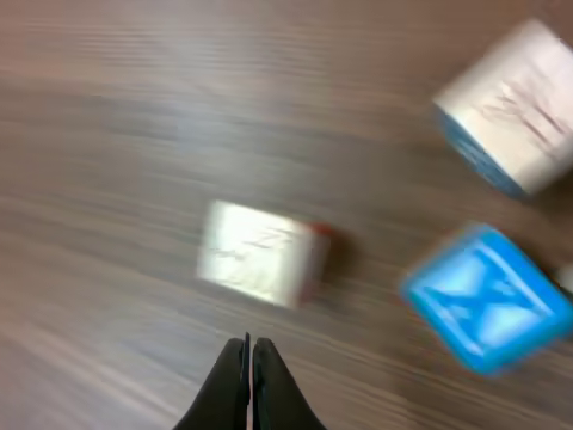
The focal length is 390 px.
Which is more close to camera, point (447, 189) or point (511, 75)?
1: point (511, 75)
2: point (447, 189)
1
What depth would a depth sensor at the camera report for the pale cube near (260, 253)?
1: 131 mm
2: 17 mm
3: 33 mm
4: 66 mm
1
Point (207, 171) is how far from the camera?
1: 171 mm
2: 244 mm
1
